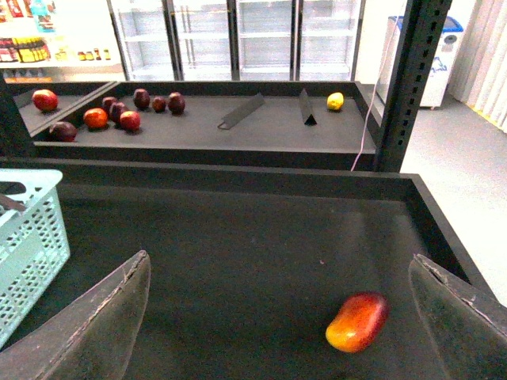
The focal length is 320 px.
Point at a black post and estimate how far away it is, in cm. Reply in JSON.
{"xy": [425, 15], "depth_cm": 58.8}
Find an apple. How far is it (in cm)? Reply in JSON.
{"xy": [44, 99], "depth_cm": 139.8}
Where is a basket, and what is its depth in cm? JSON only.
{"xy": [34, 245], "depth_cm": 52.1}
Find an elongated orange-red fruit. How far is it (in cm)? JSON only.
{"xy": [356, 326], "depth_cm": 45.5}
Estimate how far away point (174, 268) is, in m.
0.62
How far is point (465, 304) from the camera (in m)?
0.08
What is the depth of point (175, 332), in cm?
50.9
